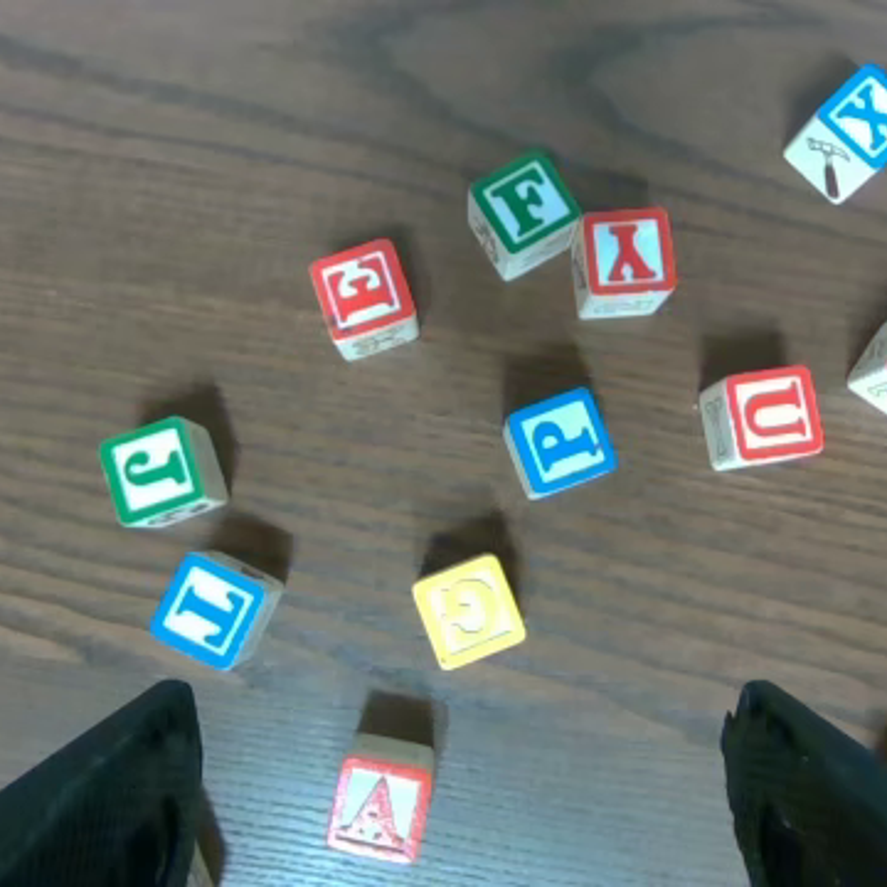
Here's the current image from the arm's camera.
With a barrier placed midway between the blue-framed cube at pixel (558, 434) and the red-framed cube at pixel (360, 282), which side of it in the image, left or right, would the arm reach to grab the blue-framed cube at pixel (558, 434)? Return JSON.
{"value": "right"}

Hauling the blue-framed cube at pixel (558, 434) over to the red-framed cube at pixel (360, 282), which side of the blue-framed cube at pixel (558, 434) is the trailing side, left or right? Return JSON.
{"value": "right"}

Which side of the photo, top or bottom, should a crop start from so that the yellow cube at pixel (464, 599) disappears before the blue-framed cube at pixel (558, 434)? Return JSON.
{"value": "bottom"}

